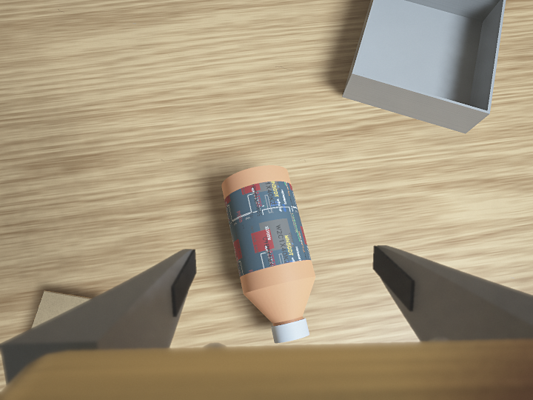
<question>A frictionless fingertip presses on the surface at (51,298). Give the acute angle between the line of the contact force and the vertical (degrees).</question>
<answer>About 0 degrees</answer>
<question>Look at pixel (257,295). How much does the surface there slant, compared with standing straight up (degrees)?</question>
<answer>About 35 degrees</answer>
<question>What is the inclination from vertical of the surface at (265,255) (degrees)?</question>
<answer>About 75 degrees</answer>
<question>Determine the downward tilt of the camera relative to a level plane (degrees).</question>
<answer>About 73 degrees</answer>
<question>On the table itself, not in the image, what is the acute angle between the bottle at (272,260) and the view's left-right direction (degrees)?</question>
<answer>About 77 degrees</answer>
